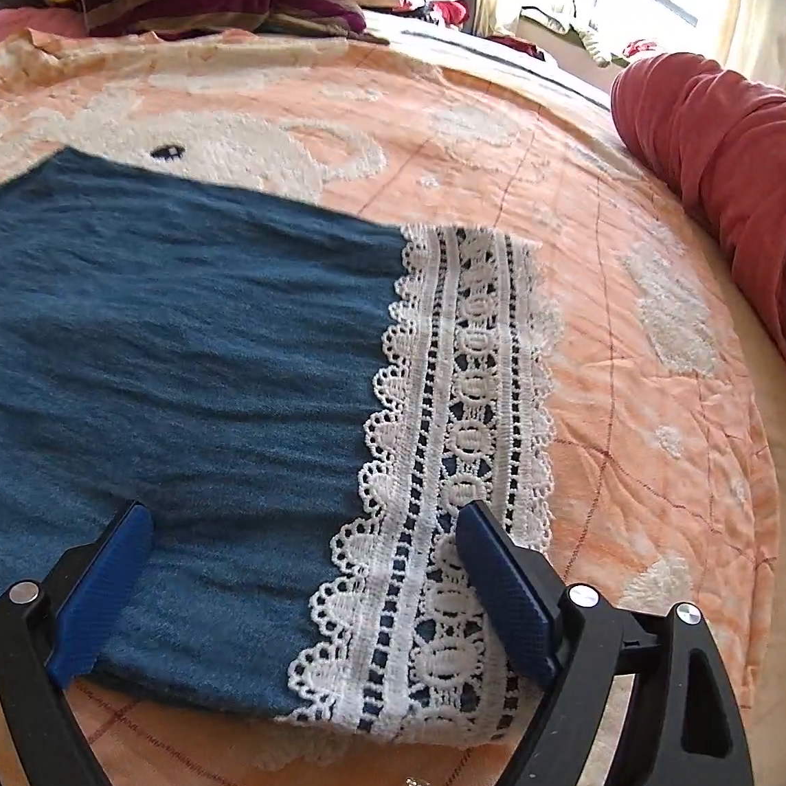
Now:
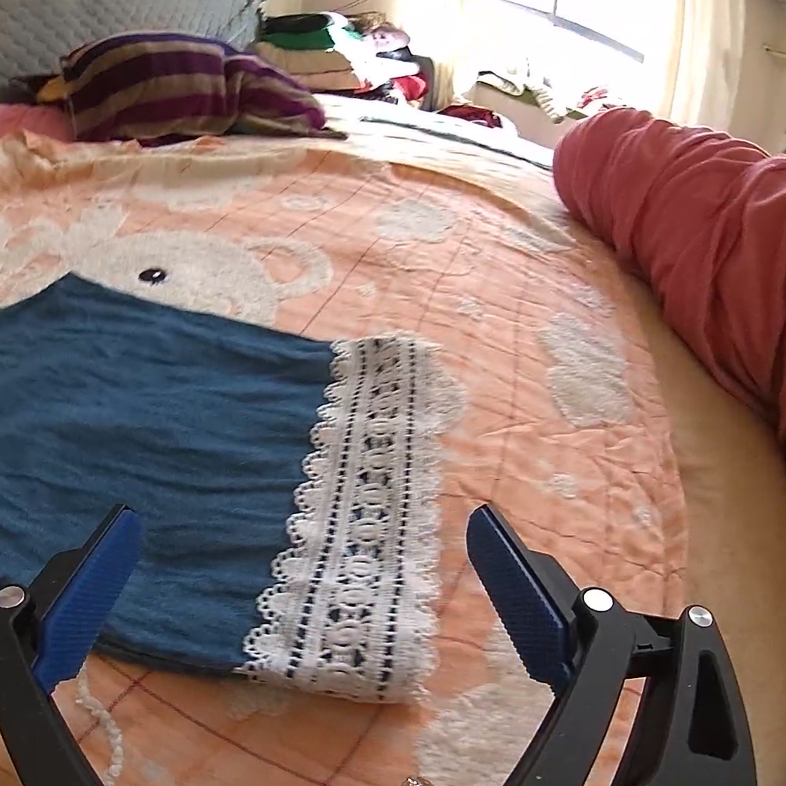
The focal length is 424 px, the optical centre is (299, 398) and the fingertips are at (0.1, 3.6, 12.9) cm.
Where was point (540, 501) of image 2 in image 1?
[650, 457]
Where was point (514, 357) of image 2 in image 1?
[602, 279]
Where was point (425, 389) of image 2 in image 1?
[527, 296]
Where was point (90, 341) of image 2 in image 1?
[80, 220]
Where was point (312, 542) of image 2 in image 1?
[390, 510]
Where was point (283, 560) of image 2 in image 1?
[348, 537]
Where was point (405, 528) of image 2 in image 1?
[515, 491]
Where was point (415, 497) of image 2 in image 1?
[526, 444]
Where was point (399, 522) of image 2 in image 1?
[508, 482]
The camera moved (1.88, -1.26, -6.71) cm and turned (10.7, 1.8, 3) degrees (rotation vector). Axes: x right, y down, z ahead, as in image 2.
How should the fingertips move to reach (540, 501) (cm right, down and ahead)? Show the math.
Same point in image 1: (650, 457)
Lens distortion: too large to triangulate
Estimated depth ~ 20.3 cm
Right of the camera ~ 13.3 cm
Down from the camera ~ 5.7 cm
From the fingertips = (right, down, depth) - fingertips = (13.3, 5.7, 20.3) - (0.1, 3.6, 12.9) = (13.2, 2.1, 7.4) cm
Between the fingers? no
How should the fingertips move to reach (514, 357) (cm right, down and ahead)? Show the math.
Same point in image 1: (602, 279)
Lens distortion: too large to triangulate
Estimated depth ~ 29.8 cm
Right of the camera ~ 16.6 cm
Down from the camera ~ -3.2 cm
From the fingertips = (right, down, depth) - fingertips = (16.6, -3.2, 29.8) - (0.1, 3.6, 12.9) = (16.5, -6.8, 16.9) cm
Between the fingers? no
